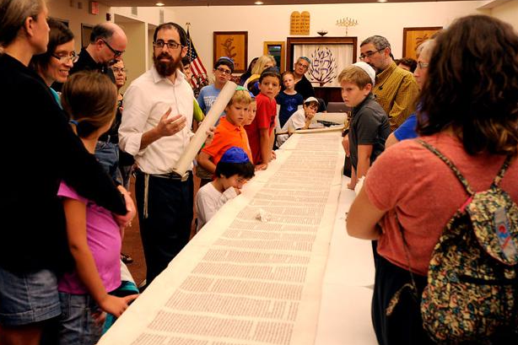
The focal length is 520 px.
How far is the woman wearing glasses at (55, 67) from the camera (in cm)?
215.4
